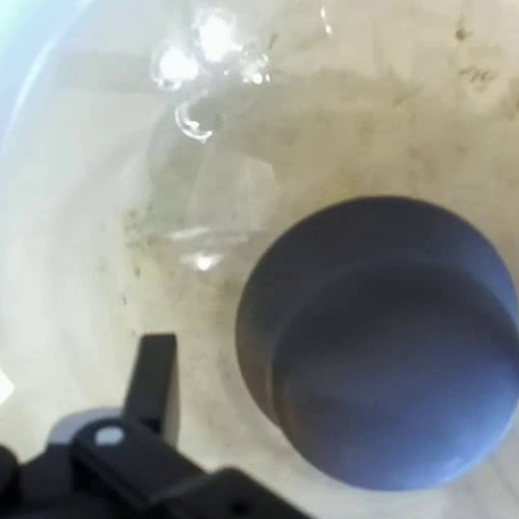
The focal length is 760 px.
how wide would u say the knob is
About 61 millimetres
What's the spatial distance between the lid at x=366, y=122 and the knob at x=393, y=350?
About 125 millimetres
distance camera the knob
About 155 millimetres
Along the viewing direction, how far away is the lid?
About 258 millimetres
